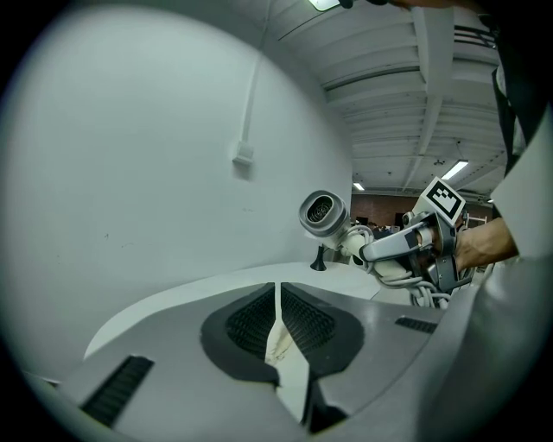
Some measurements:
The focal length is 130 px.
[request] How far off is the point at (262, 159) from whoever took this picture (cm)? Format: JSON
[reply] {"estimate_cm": 65}
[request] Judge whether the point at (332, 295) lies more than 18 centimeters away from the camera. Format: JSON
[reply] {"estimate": false}
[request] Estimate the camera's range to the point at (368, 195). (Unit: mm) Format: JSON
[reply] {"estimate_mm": 4485}
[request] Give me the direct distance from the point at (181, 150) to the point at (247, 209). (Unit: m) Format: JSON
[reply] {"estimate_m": 0.38}
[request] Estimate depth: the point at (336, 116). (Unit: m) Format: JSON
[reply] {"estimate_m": 1.36}
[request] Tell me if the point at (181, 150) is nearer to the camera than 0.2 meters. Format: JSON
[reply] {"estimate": false}
